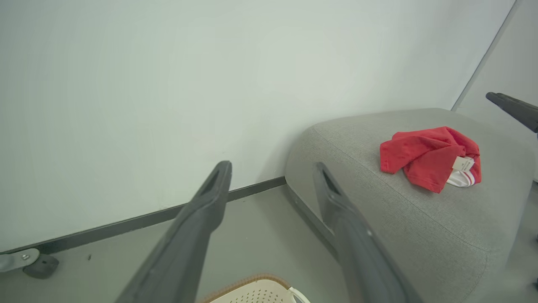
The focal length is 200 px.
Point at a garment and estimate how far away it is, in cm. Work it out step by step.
Position in the image: (421, 152)
Edges: (380, 167), (479, 155)
Size in pixels = √((479 - 380)² + (167 - 155)²) = 100 px
True size ≈ 20.8 cm
Depth = focal length × true size / size in pixels = 200 × 20.8 / 100 = 41.6 cm
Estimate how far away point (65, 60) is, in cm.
32.0
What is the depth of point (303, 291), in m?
0.550
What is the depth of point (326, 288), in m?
0.565
